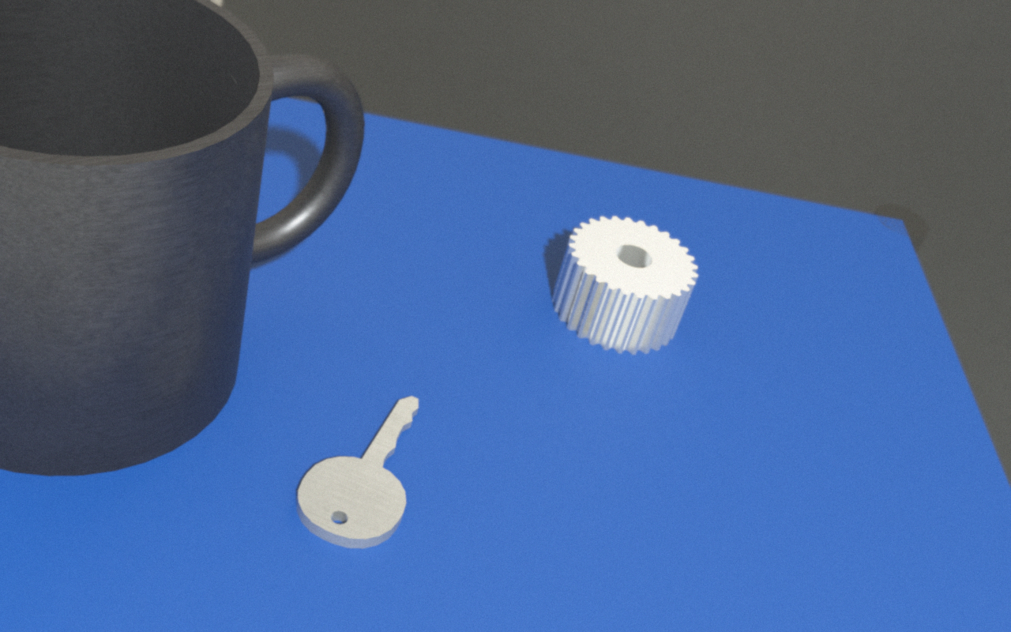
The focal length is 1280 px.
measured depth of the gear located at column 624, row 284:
35.4 cm
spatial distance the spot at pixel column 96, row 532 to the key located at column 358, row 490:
5.9 cm
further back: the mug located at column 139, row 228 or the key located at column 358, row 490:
The key
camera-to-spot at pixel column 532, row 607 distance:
28.7 cm
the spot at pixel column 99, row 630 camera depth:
25.8 cm
